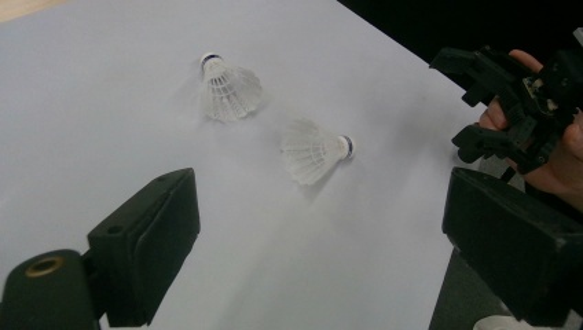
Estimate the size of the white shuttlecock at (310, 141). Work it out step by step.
True size ≈ 6.2 cm
Endpoints: (295, 119), (329, 169)
Size in the image = sqrt((329 - 295)^2 + (169 - 119)^2) = 60 px
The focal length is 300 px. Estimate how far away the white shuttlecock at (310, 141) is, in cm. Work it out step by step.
Depth = focal length * true size / size in the image = 300 * 6.2 / 60 = 31.0 cm
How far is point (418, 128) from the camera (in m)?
0.398
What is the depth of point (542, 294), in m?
0.063
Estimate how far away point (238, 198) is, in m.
0.278
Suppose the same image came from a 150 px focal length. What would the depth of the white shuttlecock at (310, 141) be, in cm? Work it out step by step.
Depth = focal length * true size / size in the image = 150 * 6.2 / 60 = 15.5 cm
